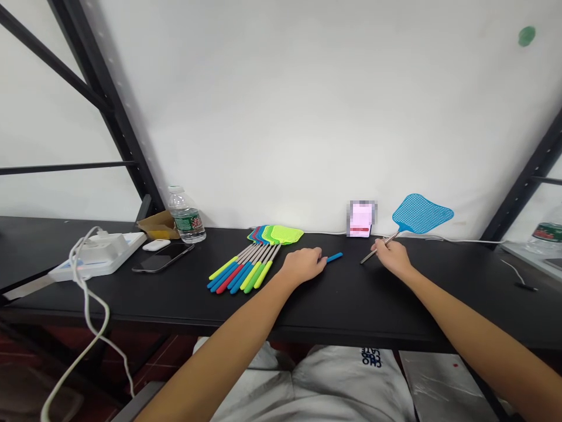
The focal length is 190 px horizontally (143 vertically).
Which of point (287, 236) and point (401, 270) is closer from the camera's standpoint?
point (401, 270)

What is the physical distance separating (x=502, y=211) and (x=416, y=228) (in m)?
0.407

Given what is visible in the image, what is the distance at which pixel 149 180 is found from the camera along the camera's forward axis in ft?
2.229

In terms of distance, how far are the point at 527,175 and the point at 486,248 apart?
1.035ft

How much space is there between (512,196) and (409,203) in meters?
0.412

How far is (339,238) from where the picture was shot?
61.7 centimetres

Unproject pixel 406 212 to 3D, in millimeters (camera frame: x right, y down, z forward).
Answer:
(269, 4, 353)

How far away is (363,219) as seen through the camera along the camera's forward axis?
22.00 inches

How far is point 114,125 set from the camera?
23.31 inches

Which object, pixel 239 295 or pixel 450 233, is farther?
pixel 450 233

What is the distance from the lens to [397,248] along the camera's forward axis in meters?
0.360

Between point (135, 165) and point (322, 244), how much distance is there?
2.061ft

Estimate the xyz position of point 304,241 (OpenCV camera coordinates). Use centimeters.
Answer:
(8.0, 13.0, 59.2)

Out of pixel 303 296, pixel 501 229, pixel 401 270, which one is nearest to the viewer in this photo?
pixel 401 270

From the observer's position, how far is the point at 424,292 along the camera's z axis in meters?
0.279

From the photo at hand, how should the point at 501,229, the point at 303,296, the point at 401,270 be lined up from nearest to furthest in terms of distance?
the point at 401,270 < the point at 303,296 < the point at 501,229

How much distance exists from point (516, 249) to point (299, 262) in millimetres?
730

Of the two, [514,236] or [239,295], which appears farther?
[514,236]

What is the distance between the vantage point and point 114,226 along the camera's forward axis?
810 millimetres

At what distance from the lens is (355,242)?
57.5 centimetres

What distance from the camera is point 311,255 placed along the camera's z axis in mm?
407

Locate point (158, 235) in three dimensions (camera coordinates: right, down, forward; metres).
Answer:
(-0.348, 0.097, 0.648)

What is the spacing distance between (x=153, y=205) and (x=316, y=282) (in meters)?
0.616
